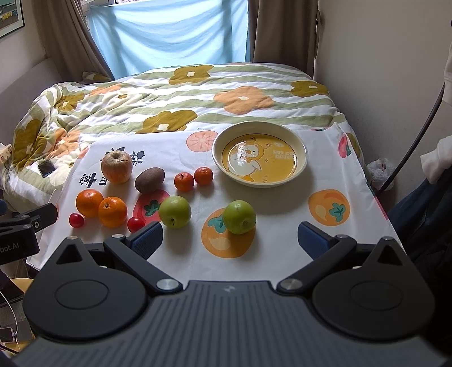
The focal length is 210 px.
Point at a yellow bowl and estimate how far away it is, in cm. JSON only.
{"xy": [258, 153], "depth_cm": 46.8}
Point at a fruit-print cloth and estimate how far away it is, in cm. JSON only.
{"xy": [330, 195], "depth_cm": 39.0}
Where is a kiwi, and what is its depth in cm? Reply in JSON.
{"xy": [149, 180], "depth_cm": 39.1}
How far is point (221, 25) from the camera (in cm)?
136.7
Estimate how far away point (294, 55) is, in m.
1.403
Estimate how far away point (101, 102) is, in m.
1.062
